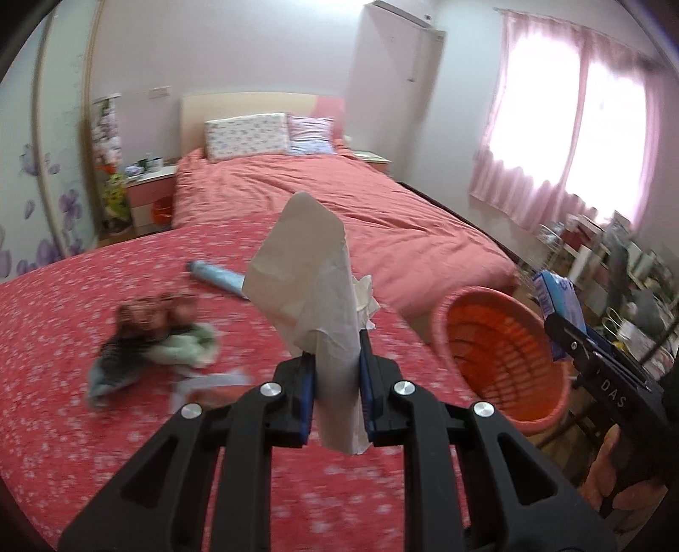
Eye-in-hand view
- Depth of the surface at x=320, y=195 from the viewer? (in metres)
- about 1.299 metres
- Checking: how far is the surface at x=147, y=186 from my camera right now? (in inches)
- about 55.0 inches
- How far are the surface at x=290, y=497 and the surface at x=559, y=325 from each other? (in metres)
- about 0.236 metres
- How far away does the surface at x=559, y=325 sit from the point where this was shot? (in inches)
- about 5.2 inches
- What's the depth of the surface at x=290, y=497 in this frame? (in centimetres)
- about 14.7 centimetres
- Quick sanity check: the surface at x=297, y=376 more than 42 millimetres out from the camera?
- yes
